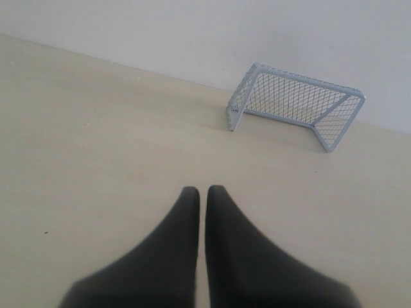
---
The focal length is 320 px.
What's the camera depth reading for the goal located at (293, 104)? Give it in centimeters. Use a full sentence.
The goal located at (293, 104) has a depth from the camera of 72.4 centimetres.
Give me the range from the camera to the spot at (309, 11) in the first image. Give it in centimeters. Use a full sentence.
The depth of the spot at (309, 11) in the first image is 60.6 centimetres.
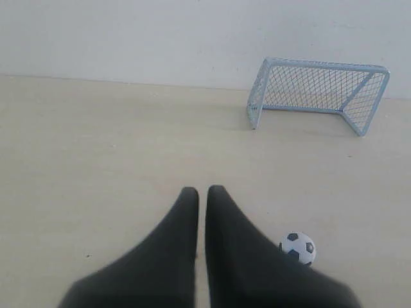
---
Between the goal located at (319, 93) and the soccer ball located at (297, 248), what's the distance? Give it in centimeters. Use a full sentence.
The actual distance between the goal located at (319, 93) and the soccer ball located at (297, 248) is close to 47.2 centimetres.
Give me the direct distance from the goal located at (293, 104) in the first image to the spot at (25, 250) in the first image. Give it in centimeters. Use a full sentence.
The real-world distance between the goal located at (293, 104) in the first image and the spot at (25, 250) in the first image is approximately 59.7 centimetres.
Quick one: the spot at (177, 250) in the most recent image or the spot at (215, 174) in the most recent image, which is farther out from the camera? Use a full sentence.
Of the spot at (215, 174) in the most recent image and the spot at (177, 250) in the most recent image, the camera is farther from the spot at (215, 174) in the most recent image.
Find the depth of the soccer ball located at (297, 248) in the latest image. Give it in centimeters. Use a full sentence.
The soccer ball located at (297, 248) in the latest image has a depth from the camera of 30.5 centimetres.
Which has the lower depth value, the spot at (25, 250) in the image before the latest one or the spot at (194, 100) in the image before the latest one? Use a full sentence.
Measured from the camera, the closer of the spot at (25, 250) in the image before the latest one and the spot at (194, 100) in the image before the latest one is the spot at (25, 250) in the image before the latest one.
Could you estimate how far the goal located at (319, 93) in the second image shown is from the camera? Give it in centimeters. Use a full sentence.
Along the camera's viewing axis, the goal located at (319, 93) in the second image shown is 69.8 centimetres out.
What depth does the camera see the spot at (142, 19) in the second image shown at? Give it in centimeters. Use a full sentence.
The spot at (142, 19) in the second image shown sits 60.3 centimetres from the camera.
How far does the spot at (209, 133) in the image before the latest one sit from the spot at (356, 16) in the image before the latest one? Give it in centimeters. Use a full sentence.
Taking depth into account, the spot at (356, 16) in the image before the latest one and the spot at (209, 133) in the image before the latest one are 36.6 centimetres apart.
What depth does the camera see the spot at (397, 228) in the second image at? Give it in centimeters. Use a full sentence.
Looking through the camera, the spot at (397, 228) in the second image is about 39.0 centimetres away.
